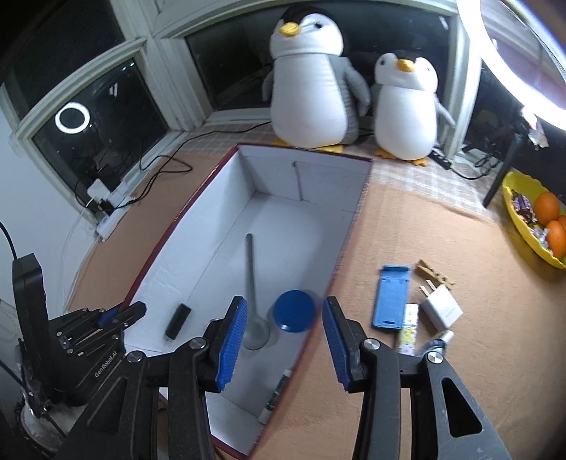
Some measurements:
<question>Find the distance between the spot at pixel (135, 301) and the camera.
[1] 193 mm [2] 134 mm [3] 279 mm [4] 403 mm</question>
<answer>1</answer>
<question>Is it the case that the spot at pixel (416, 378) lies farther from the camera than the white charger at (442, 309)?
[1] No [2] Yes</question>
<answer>1</answer>
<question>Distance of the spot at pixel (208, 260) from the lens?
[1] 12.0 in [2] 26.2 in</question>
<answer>1</answer>
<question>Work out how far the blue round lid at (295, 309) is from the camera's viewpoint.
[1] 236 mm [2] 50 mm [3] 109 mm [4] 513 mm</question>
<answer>1</answer>
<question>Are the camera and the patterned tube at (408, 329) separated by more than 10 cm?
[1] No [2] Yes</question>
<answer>2</answer>
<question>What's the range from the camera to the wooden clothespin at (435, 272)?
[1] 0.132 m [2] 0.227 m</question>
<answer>2</answer>
